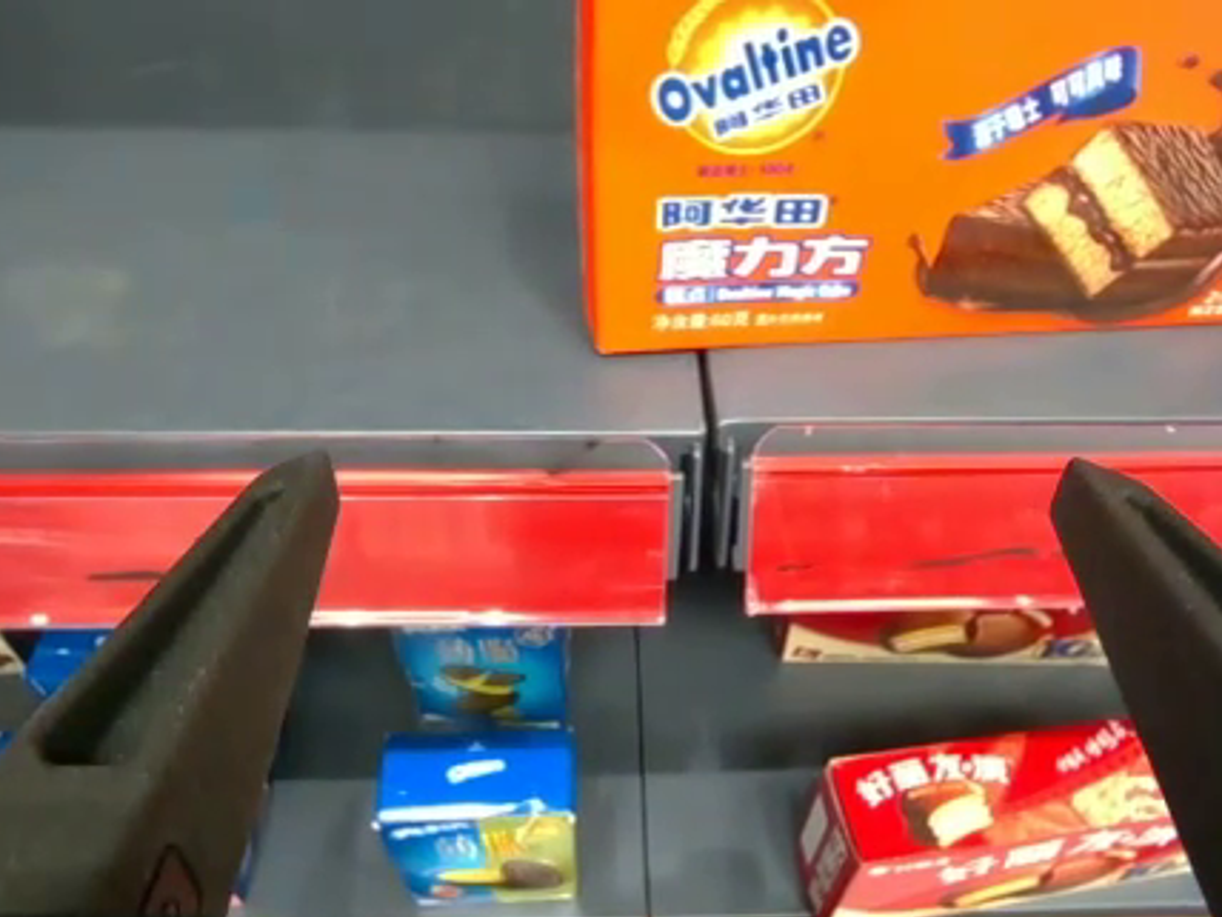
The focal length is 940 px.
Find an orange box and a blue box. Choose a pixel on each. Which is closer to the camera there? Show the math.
Orange box: at (883, 169), depth ≈ 20.5 cm
Blue box: at (478, 787), depth ≈ 45.2 cm
Depths: 20.5 < 45.2
Answer: orange box
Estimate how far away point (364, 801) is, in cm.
57.0
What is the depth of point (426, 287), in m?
0.26
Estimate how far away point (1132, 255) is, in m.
0.23
